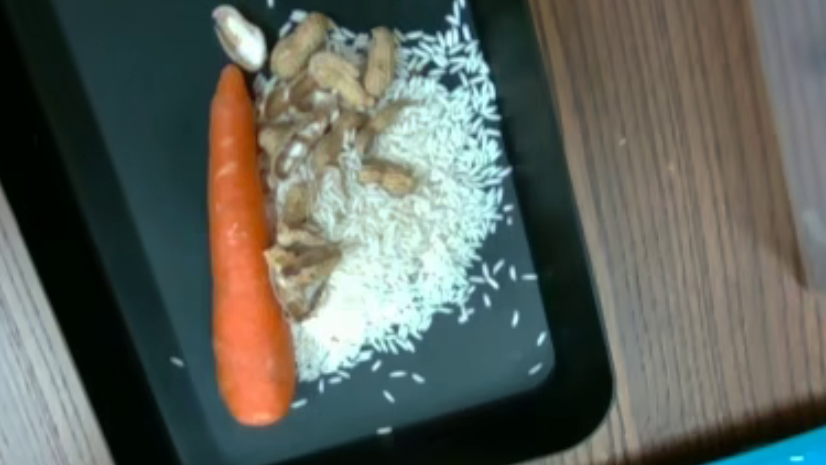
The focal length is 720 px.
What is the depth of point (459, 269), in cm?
28.7
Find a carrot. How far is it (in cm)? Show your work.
Location: (252, 342)
Edge pixels: (223, 72), (261, 423)
Apparent size = sqrt((261 - 223)**2 + (423 - 72)**2) = 353 px
Physical size ~ 13.2 cm
Depth = focal length * physical size / apparent size = 720 * 13.2 / 353 = 26.9 cm
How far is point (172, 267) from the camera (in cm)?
29.0
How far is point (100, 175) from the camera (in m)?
0.282
